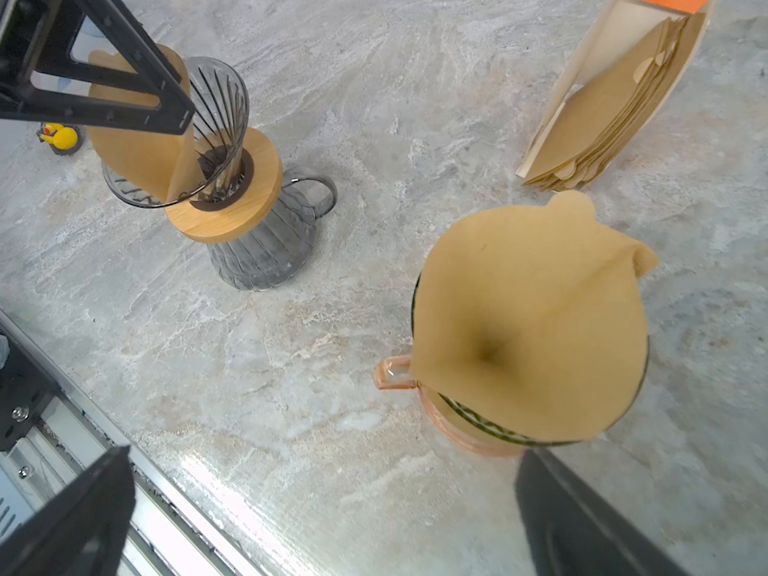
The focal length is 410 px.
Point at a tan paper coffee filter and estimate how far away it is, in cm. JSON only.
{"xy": [530, 316], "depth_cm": 21.4}
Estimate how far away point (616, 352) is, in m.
0.159
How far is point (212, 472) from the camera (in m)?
0.341
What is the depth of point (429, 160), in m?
0.418
